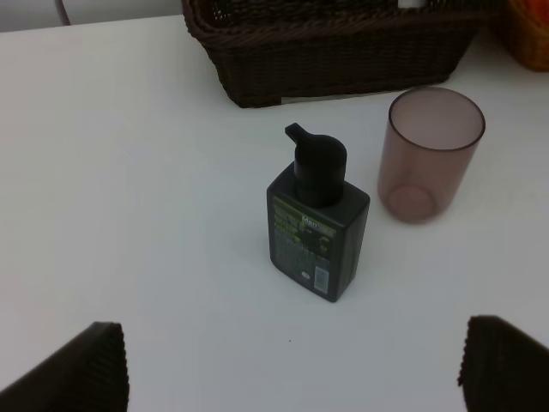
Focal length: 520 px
The cup near (429, 154) lies ahead of the gripper tips, along the gripper axis, by 245 mm.
For the fingers to line up with the cup near (429, 154), the hand should shift 102 mm right.
Only counting the approach direction, the green bottle near (317, 227) is forward of the fingertip plane by 196 mm.
Measured sideways from the fingers, the position of the green bottle near (317, 227) is 22 mm right.
